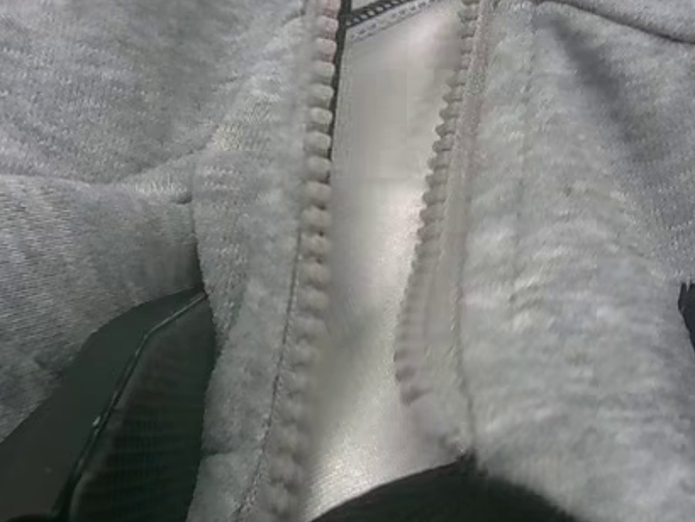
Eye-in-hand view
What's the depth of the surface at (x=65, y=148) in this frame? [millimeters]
94
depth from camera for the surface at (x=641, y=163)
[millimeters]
97
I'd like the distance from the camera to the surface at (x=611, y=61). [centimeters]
10.0
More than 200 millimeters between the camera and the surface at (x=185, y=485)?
no
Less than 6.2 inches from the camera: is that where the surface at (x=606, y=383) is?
yes
